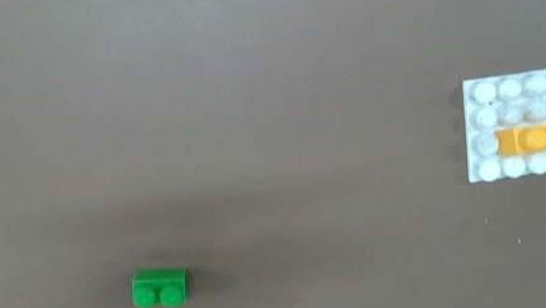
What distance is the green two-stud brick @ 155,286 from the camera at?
22.3 inches
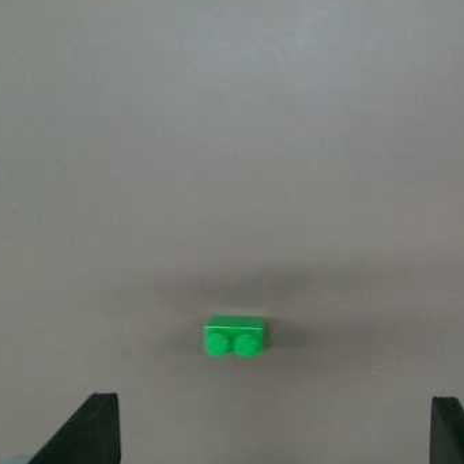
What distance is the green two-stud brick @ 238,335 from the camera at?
22.6 inches
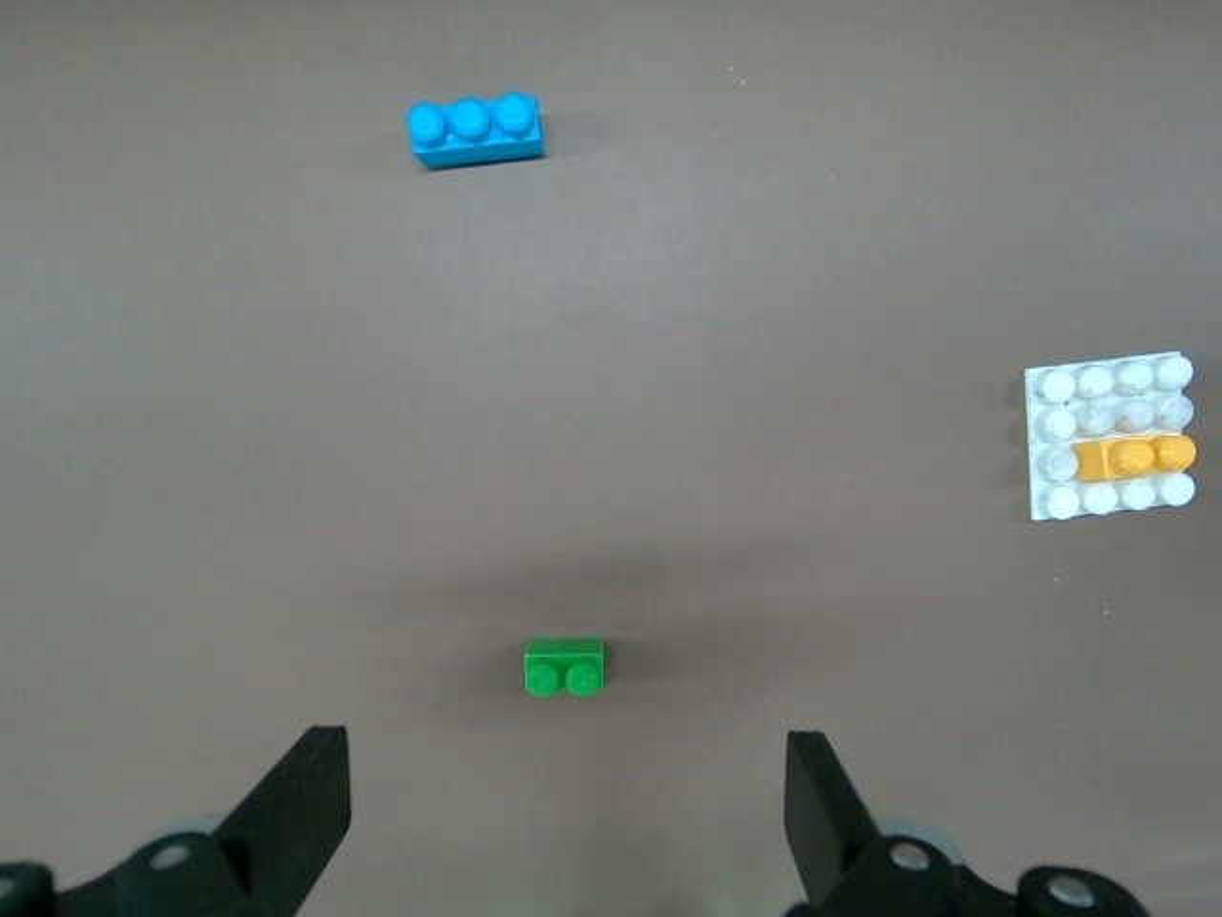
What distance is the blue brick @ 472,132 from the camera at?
20.7 inches
